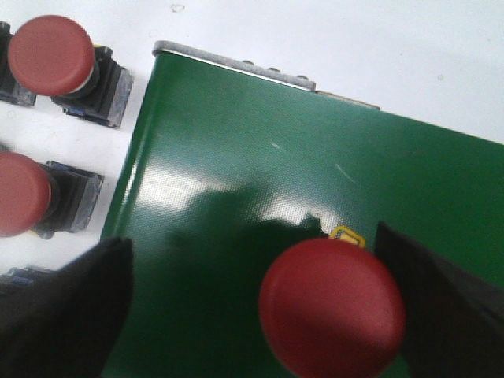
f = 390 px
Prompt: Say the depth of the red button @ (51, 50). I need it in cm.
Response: 18.0 cm

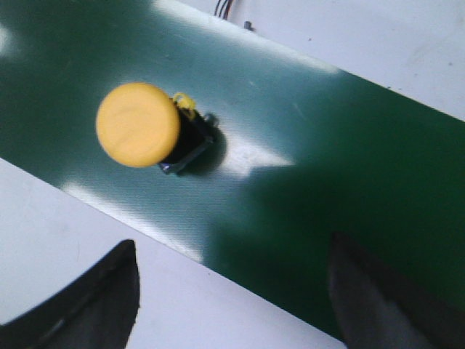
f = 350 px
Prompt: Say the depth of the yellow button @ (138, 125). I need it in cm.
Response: 15.0 cm

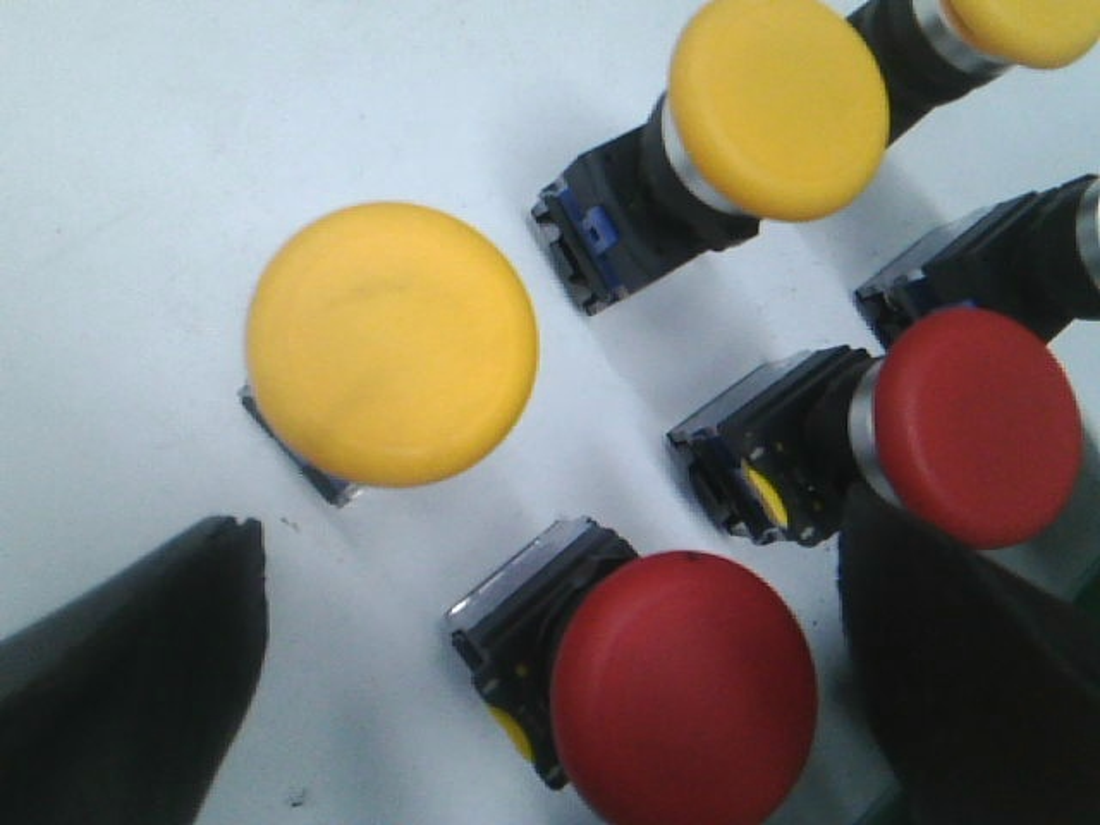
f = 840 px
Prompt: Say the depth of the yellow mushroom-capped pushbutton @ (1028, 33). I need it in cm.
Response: 15.3 cm

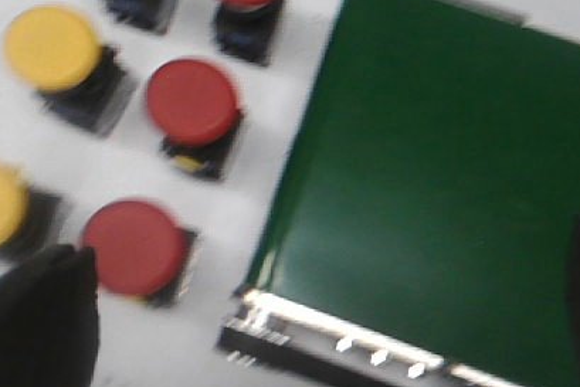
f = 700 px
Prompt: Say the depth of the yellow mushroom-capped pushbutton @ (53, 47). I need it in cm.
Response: 28.6 cm

